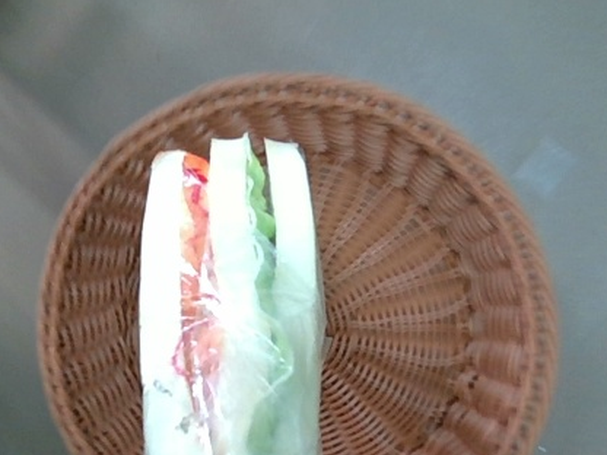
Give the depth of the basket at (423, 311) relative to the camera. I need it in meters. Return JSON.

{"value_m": 0.348}

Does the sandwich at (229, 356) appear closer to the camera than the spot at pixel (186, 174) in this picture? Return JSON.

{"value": true}

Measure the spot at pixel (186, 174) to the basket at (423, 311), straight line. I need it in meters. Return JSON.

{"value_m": 0.220}

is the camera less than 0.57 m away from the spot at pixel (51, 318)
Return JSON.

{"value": true}

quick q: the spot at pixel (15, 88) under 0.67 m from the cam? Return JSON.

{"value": true}

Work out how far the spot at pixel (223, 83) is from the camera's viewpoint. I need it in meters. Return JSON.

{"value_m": 0.311}

